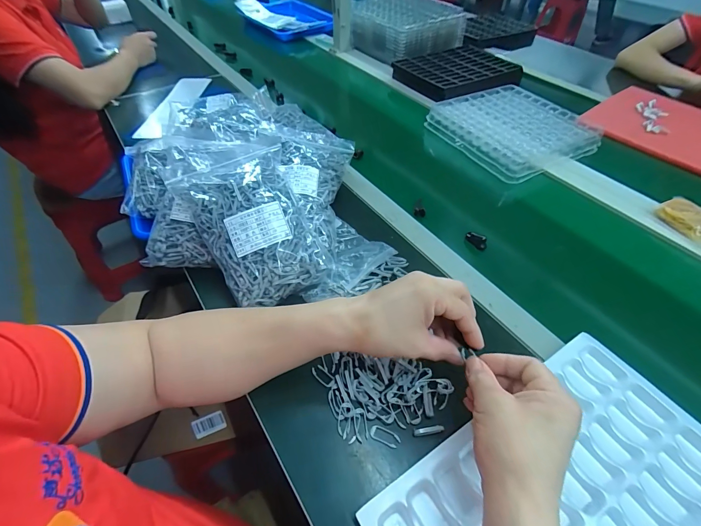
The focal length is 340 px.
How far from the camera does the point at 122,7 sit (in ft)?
3.759

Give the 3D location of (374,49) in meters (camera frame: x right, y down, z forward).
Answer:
(0.072, -0.640, 1.010)

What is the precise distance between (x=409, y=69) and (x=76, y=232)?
46.38 inches

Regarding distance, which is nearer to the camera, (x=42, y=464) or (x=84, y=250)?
(x=42, y=464)

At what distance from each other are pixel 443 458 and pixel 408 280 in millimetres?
170

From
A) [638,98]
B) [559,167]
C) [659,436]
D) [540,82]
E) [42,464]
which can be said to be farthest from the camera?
[540,82]

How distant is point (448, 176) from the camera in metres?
1.080

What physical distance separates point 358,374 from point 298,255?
160 millimetres

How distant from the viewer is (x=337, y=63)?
1051 millimetres

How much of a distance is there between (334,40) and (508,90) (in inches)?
23.23

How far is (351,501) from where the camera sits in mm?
312

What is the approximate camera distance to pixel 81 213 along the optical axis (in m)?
1.076

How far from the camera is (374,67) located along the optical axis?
0.960 metres

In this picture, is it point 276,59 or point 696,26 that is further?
point 276,59

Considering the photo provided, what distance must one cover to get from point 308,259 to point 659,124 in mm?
822

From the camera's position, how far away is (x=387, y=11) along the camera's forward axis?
97.8 centimetres

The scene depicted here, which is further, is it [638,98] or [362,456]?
[638,98]

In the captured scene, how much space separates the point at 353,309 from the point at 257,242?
0.531ft

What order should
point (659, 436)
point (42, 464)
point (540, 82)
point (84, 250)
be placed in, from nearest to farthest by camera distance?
1. point (42, 464)
2. point (659, 436)
3. point (540, 82)
4. point (84, 250)

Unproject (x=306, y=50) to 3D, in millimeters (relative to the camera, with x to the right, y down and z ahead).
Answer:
(-145, -707, 1121)

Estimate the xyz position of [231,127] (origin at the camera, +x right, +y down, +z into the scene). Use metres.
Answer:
(-0.201, -0.230, 0.571)

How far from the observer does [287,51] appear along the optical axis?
3.763 ft

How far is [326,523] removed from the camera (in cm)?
30.3
